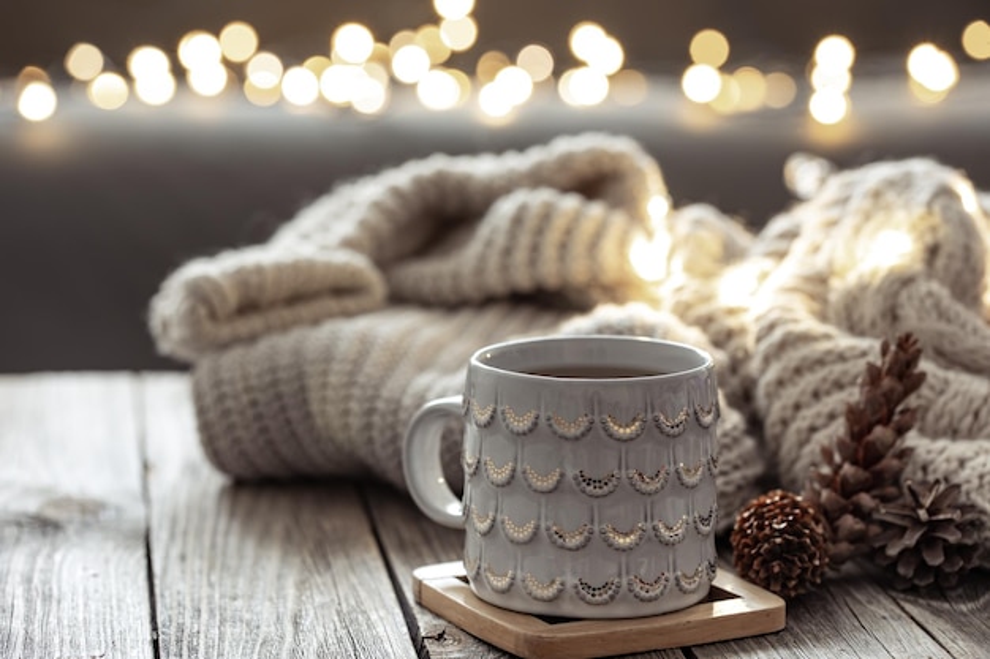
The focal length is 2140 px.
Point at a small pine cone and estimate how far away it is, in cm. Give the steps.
Pixel: (925, 536)
Endpoints: (878, 563), (973, 506)
Span in pixels = sqrt((973 - 878)^2 + (563 - 506)^2) = 111 px
Actual span: about 4.3 cm
Distance = focal length * actual span / span in pixels = 2140 * 4.3 / 111 = 82.9 cm
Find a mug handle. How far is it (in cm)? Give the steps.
Pixel: (429, 462)
Endpoints: (429, 402), (437, 522)
Span in pixels = sqrt((437 - 429)^2 + (522 - 402)^2) = 120 px
Actual span: about 4.7 cm
Distance = focal length * actual span / span in pixels = 2140 * 4.7 / 120 = 83.8 cm
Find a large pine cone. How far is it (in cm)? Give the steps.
Pixel: (869, 451)
Endpoints: (832, 563), (906, 334)
Span in pixels = sqrt((906 - 832)^2 + (563 - 334)^2) = 241 px
Actual span: about 9.4 cm
Distance = focal length * actual span / span in pixels = 2140 * 9.4 / 241 = 83.5 cm
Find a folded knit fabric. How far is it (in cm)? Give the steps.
Pixel: (416, 305)
Endpoints: (165, 353), (668, 206)
Span in pixels = sqrt((668 - 165)^2 + (353 - 206)^2) = 524 px
Actual span: about 25.1 cm
Distance = focal length * actual span / span in pixels = 2140 * 25.1 / 524 = 102.5 cm
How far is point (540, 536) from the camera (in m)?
0.77
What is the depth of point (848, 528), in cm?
83.0
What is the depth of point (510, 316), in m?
1.04
